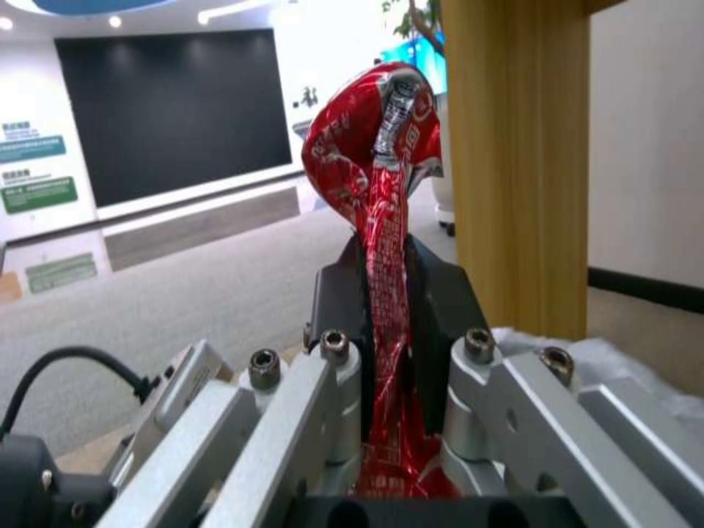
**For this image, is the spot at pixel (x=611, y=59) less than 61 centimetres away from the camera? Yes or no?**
no

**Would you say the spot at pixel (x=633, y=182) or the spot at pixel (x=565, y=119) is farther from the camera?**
Probably the spot at pixel (x=633, y=182).

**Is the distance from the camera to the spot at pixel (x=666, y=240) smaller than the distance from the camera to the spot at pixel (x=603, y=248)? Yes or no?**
yes

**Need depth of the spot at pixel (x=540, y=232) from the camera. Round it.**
I'd estimate 76 centimetres.

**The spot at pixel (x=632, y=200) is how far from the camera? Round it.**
It's 99 centimetres away.

